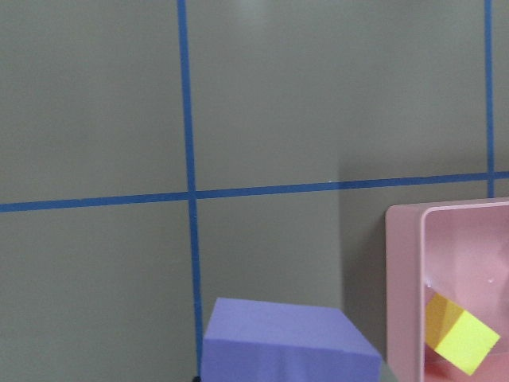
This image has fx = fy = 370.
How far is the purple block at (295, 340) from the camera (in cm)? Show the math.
True size ≈ 5.7 cm
Endpoints: (203, 340), (366, 340)
Size in the image = 366 − 203 = 163 px
Depth = focal length × true size / size in the image = 370 × 5.7 / 163 = 12.9 cm
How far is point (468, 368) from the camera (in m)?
0.446
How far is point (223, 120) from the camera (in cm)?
45.6
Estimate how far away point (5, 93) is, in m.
0.427
